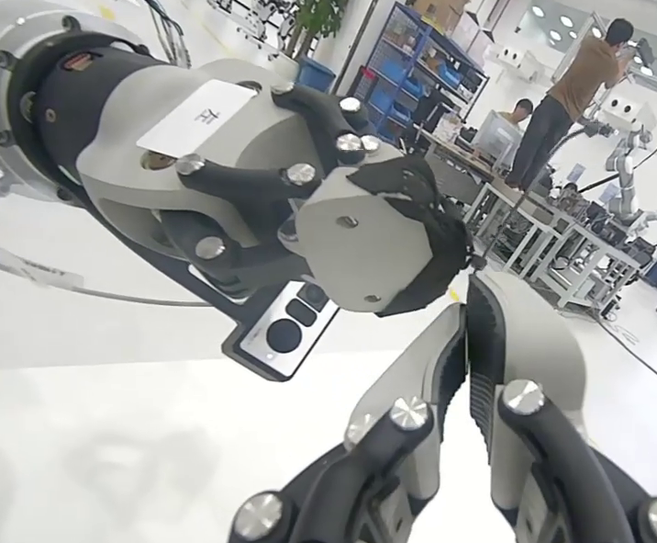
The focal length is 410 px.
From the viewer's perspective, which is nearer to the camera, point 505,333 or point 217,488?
point 505,333

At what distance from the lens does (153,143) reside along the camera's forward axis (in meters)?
0.159

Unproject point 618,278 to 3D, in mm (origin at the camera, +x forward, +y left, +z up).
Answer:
(3702, -3087, -58)

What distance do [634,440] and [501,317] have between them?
9.094ft

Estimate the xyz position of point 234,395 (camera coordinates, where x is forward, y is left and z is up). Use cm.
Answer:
(40.8, 7.7, -11.4)

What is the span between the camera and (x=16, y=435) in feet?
1.064

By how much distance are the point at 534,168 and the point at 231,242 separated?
399.8 cm

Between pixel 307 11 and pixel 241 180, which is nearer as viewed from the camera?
pixel 241 180

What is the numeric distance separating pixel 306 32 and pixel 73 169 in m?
5.812

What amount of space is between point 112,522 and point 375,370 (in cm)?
29.5

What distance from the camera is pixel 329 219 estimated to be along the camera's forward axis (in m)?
0.123

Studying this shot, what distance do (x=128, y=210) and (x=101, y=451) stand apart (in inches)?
9.01

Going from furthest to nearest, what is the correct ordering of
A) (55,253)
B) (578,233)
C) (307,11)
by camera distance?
(307,11) > (578,233) > (55,253)

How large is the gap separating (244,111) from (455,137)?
4229 mm

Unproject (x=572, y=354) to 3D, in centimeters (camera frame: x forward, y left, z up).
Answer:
(8.2, -5.5, -1.9)

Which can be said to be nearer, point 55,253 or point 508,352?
point 508,352

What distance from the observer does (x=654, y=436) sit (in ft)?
6.930

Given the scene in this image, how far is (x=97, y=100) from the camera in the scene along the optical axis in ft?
0.556

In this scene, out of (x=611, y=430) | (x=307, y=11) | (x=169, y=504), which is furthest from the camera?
(x=307, y=11)

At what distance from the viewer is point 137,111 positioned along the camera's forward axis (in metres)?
0.167

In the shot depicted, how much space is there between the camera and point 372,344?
1.854 m

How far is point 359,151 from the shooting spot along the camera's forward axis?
0.457ft

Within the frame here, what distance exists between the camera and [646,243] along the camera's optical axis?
3607 millimetres
